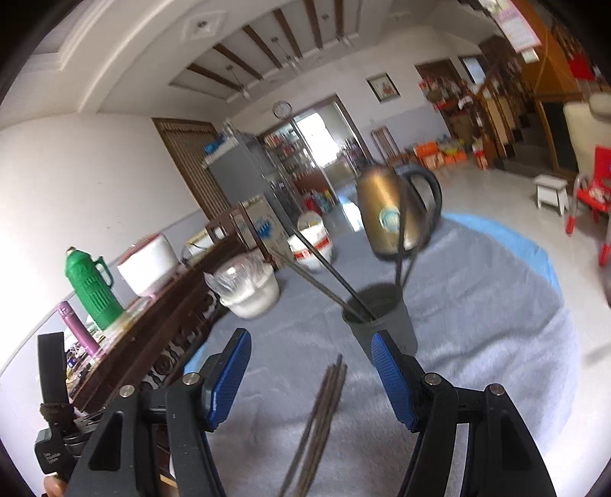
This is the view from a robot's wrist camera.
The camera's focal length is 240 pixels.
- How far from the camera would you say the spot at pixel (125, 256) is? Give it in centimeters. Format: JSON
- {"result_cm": 62.1}
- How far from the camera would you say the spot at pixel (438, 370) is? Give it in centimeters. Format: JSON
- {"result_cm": 23.0}
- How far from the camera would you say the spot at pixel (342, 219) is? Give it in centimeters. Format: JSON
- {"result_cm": 336.3}
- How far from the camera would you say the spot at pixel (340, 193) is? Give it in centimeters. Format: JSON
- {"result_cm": 468.5}
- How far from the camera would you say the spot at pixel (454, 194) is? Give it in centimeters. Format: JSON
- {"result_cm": 208.5}
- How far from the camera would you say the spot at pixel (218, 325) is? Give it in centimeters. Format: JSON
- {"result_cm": 69.8}
